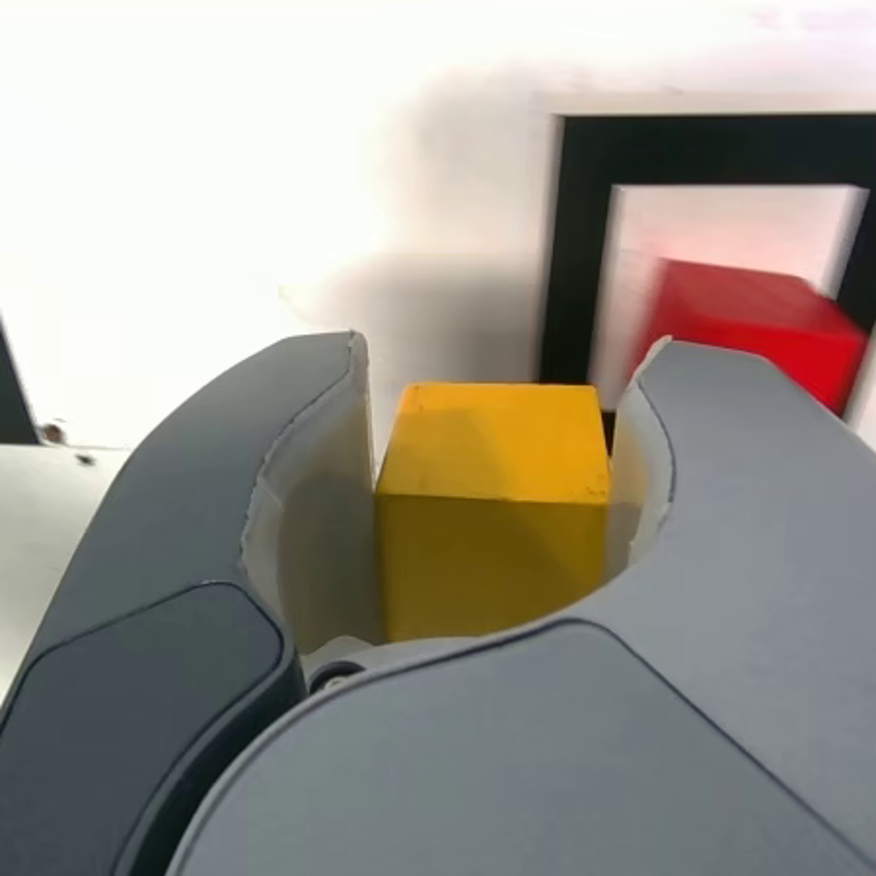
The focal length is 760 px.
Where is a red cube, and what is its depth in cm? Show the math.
Pixel: (752, 324)
Edge pixels: (648, 310), (864, 354)
Size in pixels = √((864 − 648)² + (354 − 310)²) = 220 px
Real size ≈ 5.5 cm
Depth = focal length × real size / size in pixels = 760 × 5.5 / 220 = 19.0 cm
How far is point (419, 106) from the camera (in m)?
0.197
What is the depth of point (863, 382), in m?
0.225
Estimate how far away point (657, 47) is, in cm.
18.5
